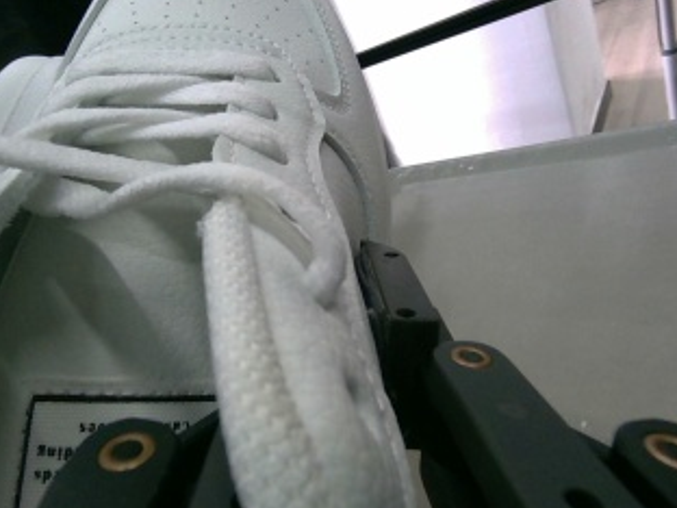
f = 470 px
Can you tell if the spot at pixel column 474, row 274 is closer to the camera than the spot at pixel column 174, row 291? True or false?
false

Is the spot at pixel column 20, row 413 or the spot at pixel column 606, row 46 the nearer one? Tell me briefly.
That's the spot at pixel column 20, row 413.

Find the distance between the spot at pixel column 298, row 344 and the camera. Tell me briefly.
I'd say 2.5 in.

